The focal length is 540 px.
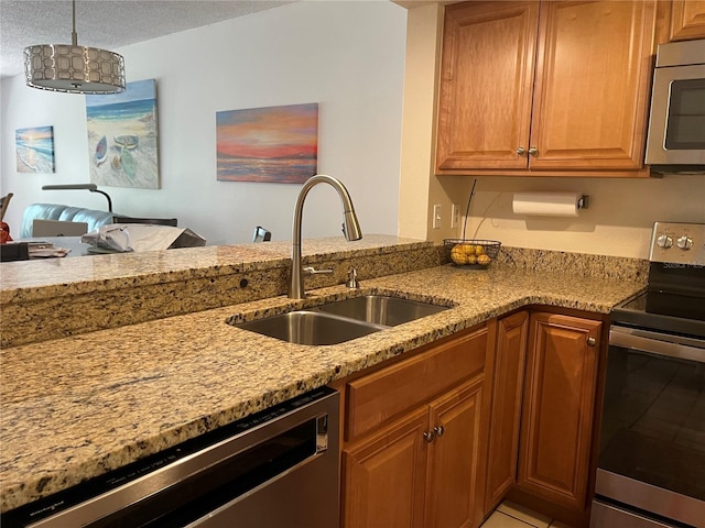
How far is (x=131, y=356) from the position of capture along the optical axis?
1.20m

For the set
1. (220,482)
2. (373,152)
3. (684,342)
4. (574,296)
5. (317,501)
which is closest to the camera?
(220,482)

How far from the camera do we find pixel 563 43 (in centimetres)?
221

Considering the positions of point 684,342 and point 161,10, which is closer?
point 684,342

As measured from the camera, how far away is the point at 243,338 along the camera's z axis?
1.37 meters

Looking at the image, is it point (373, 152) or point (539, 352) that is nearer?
point (539, 352)

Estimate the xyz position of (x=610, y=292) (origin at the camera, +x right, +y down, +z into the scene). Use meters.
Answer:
(1.02, 0.11, 2.13)

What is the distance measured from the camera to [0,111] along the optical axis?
7.38m

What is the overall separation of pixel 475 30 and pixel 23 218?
6290 mm

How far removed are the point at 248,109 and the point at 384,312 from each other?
105 inches

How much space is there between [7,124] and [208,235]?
4.63 metres

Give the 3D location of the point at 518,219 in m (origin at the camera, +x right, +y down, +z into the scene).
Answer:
(0.83, -0.22, 2.69)

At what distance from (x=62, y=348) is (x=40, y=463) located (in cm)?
56

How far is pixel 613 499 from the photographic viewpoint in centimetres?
192

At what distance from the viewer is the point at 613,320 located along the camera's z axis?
1.85 m

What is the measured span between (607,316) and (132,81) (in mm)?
4924

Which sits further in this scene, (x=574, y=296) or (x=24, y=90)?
(x=24, y=90)

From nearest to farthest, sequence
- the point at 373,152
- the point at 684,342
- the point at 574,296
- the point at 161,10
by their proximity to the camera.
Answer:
the point at 684,342 → the point at 574,296 → the point at 373,152 → the point at 161,10

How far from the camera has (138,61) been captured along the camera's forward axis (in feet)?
16.9

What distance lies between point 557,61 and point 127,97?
4414mm

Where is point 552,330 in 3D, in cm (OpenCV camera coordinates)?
(75, 25, 203)

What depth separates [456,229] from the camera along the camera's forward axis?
285cm

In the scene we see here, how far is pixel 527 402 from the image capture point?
6.91 feet
